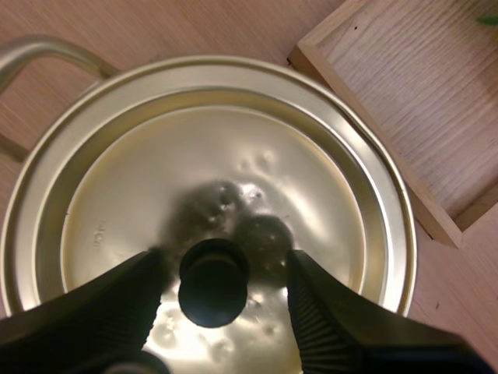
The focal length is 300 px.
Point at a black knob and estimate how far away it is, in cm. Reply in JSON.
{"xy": [214, 282], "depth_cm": 10.7}
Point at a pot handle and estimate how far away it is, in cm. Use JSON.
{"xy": [39, 54], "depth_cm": 10.2}
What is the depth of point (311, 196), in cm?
12.9
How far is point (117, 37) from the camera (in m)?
0.185
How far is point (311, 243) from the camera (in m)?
0.130
